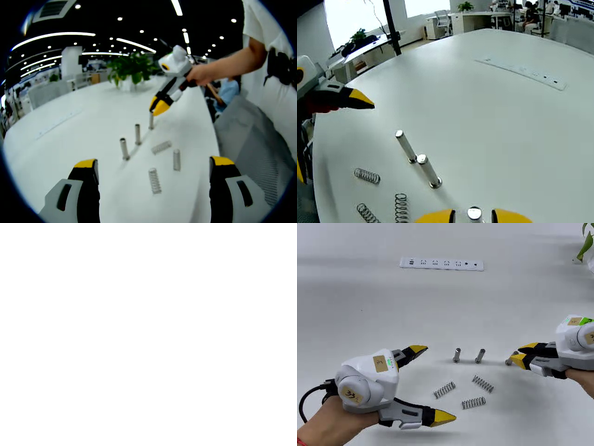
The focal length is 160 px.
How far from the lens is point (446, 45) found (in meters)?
0.740

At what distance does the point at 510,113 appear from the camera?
276mm

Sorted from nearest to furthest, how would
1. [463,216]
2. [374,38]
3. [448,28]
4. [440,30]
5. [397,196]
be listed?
[463,216], [397,196], [374,38], [448,28], [440,30]

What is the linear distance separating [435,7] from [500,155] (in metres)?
5.473

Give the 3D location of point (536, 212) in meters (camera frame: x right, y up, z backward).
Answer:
(0.101, -0.114, -0.134)

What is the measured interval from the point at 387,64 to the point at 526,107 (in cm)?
64.0

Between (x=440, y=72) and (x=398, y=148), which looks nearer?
(x=398, y=148)

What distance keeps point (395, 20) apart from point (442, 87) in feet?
15.455

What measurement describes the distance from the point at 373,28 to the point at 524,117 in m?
4.619

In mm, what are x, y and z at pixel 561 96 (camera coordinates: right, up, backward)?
(258, 44, -293)

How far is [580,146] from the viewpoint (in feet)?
0.604

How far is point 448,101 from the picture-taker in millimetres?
339

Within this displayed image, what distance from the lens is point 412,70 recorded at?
0.542m

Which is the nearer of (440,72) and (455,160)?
(455,160)

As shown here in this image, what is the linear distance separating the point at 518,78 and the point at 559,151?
0.782 feet

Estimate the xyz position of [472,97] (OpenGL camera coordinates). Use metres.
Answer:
(0.058, 0.030, -0.336)

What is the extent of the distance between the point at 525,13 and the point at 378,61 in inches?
135.41

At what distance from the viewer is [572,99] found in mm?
280

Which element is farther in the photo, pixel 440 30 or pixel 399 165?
pixel 440 30

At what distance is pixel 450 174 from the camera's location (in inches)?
7.98

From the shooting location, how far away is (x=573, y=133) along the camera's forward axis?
0.208m

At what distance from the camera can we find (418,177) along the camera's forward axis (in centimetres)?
20.9

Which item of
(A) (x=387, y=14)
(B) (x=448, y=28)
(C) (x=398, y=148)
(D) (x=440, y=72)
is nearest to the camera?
(C) (x=398, y=148)
